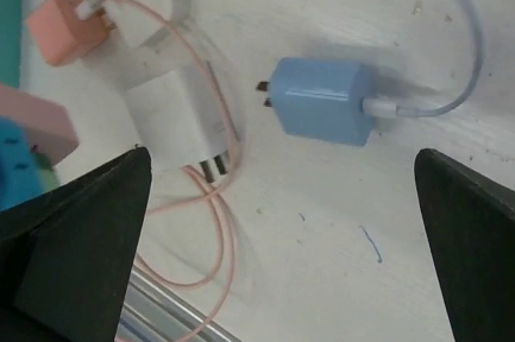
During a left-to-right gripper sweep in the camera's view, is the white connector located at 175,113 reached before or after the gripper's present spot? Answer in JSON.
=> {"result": "before"}
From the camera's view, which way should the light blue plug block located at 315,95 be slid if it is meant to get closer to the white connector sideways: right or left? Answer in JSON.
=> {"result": "left"}
